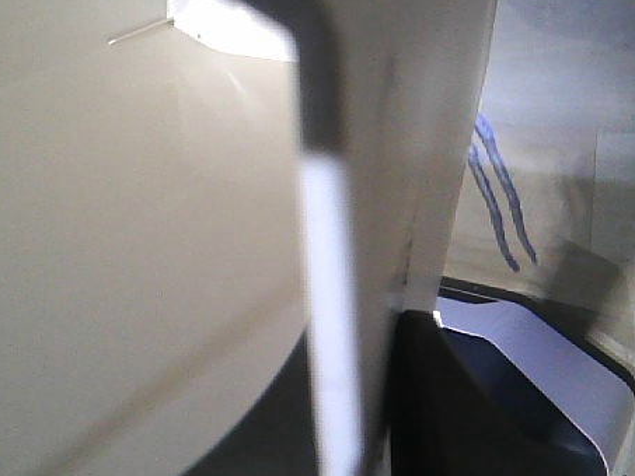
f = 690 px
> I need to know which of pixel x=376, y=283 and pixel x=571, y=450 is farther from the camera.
pixel x=571, y=450
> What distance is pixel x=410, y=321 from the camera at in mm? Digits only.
111
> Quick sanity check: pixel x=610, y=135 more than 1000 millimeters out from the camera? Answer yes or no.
no
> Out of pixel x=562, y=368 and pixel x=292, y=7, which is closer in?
pixel x=292, y=7
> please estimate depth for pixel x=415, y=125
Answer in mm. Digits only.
124
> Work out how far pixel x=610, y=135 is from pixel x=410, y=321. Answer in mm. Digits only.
634
